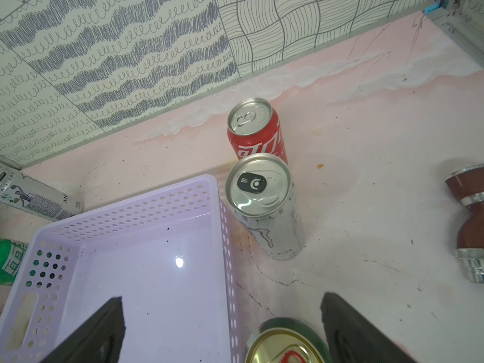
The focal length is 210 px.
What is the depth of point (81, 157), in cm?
58.0
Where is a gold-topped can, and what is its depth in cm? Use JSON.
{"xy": [286, 351], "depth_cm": 14.1}
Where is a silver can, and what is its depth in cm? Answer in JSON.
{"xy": [260, 187], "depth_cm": 16.8}
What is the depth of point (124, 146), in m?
0.527
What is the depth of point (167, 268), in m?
0.328
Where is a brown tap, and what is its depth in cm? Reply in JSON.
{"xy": [471, 193], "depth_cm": 21.1}
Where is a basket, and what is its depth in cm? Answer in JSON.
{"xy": [145, 249], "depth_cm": 36.0}
